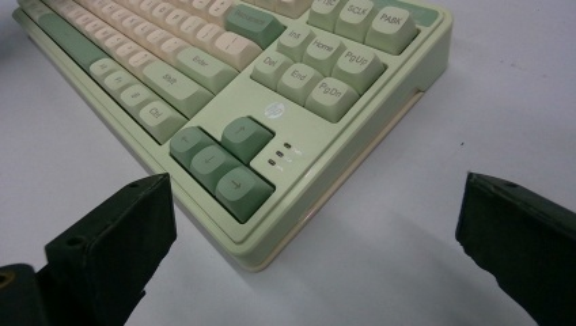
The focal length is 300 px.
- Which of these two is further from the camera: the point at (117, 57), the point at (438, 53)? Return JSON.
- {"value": "point at (117, 57)"}
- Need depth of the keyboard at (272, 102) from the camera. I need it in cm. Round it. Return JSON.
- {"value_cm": 14}
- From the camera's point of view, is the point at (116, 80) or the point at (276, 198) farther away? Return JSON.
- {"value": "point at (116, 80)"}
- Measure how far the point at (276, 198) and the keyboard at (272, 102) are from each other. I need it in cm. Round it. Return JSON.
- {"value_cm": 5}
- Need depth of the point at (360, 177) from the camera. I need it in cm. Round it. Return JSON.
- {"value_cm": 14}
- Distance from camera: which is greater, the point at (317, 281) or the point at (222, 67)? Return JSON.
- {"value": "point at (222, 67)"}
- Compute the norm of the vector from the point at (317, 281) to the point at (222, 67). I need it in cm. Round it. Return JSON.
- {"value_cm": 12}
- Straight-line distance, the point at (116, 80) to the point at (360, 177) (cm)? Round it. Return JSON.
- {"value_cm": 15}
